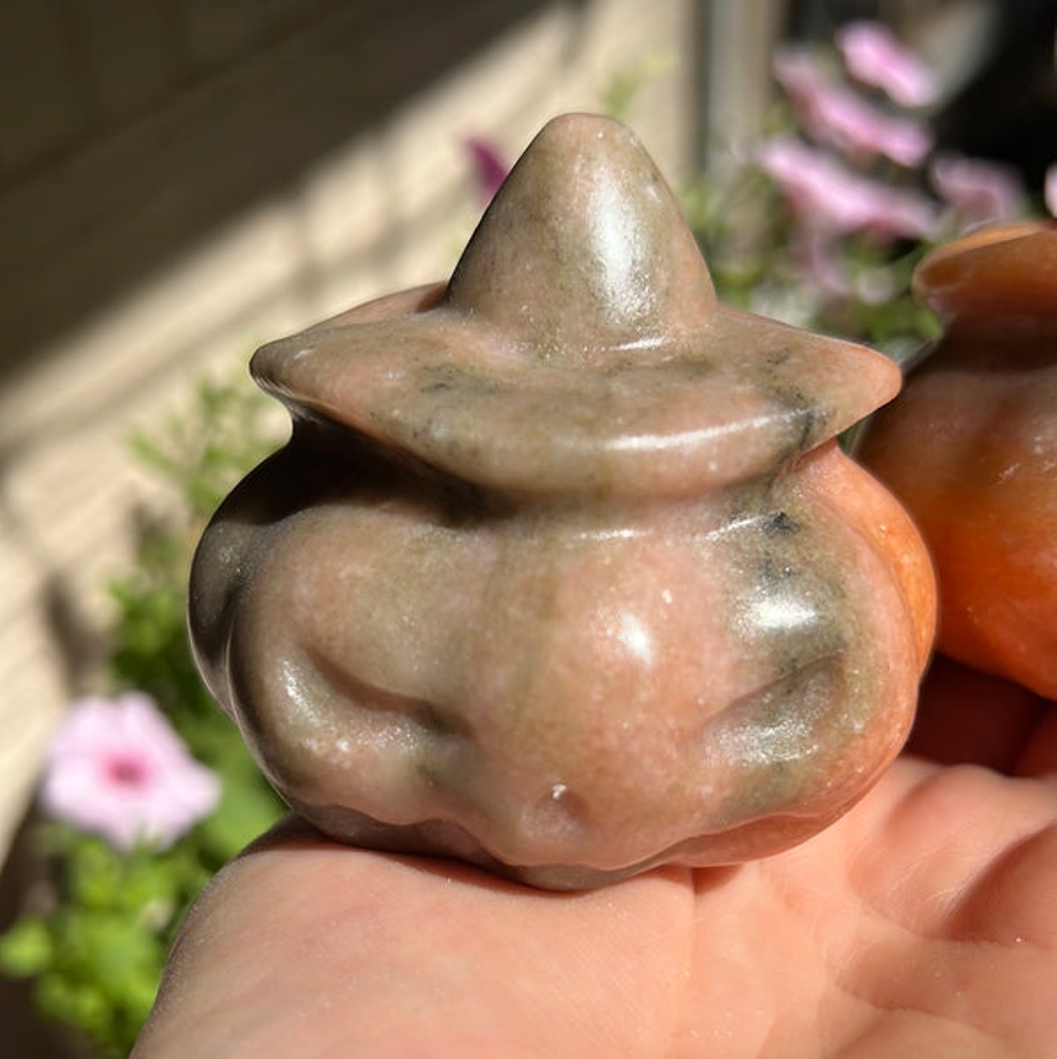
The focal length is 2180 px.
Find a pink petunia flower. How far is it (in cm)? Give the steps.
Position in the image: (844, 195)
Endpoints: (757, 157), (934, 230)
Size in pixels = sqrt((934 - 757)**2 + (230 - 157)**2) = 191 px
Actual size ~ 5.5 cm
Depth = focal length * actual size / size in pixels = 2180 * 5.5 / 191 = 62.8 cm
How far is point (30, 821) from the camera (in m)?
0.573
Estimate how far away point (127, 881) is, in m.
0.524
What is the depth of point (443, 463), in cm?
34.7
